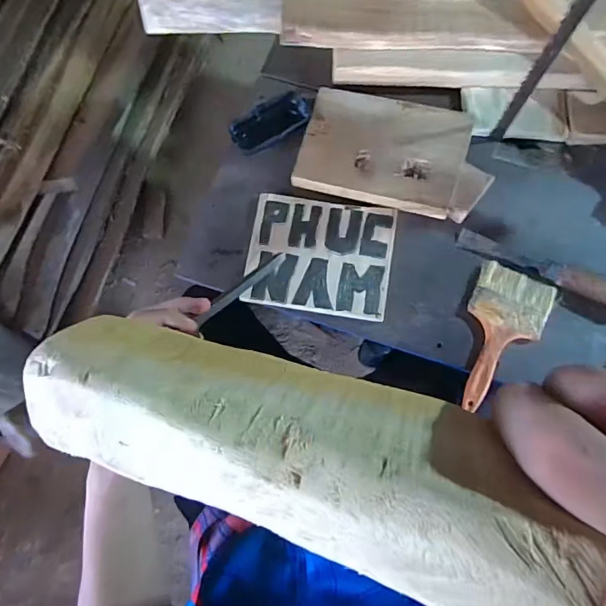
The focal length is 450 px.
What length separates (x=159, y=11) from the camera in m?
0.652

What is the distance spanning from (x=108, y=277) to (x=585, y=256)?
1154 mm

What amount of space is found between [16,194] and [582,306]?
1236mm

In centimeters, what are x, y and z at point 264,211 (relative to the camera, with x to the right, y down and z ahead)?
(-5.0, -11.7, 58.7)

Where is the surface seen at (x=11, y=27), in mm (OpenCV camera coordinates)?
(-705, -662, 1112)

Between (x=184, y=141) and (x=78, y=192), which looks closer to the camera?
(x=78, y=192)

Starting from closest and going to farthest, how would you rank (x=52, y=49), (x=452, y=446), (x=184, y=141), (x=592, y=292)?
1. (x=452, y=446)
2. (x=592, y=292)
3. (x=52, y=49)
4. (x=184, y=141)

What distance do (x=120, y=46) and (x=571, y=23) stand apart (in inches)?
47.34

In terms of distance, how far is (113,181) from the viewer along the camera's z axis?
127.4cm

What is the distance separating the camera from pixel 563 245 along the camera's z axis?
0.583m

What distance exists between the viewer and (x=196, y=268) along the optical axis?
1.895 feet

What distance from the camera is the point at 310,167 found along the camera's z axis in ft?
1.954

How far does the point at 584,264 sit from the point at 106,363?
60.3 centimetres

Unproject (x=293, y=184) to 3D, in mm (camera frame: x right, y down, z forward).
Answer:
(-13, -154, 594)

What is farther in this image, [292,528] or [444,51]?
[444,51]

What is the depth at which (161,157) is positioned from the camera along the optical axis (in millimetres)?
1387

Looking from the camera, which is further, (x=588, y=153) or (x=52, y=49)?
(x=52, y=49)

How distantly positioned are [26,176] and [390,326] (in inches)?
41.56

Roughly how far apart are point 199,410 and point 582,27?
0.704 metres

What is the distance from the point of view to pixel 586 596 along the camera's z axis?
0.322 ft

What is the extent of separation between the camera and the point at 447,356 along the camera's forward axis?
549 mm

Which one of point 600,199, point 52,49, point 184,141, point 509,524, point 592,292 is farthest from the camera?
point 184,141

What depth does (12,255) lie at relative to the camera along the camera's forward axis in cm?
113.4
